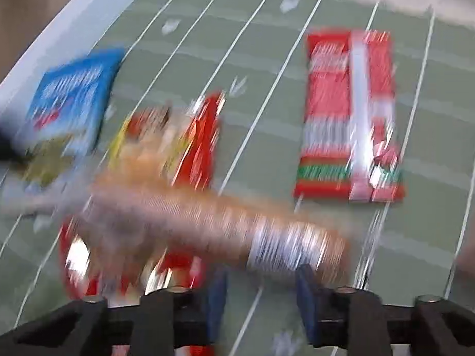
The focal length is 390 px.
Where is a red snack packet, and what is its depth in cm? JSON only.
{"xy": [351, 158], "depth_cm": 22.4}
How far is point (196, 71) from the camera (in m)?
0.28
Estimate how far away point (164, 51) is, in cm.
30.3
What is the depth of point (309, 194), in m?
0.23
